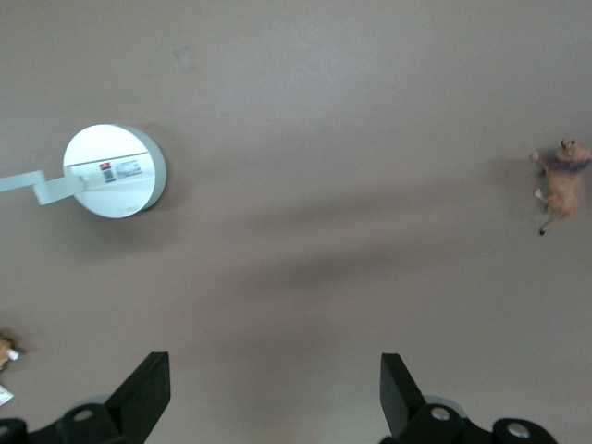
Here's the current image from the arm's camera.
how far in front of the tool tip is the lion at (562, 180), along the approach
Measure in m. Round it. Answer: 0.27 metres
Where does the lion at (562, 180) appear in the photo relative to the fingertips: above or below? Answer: Above
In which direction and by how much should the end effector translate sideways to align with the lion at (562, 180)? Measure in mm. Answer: Right 326 millimetres
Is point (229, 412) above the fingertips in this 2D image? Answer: No
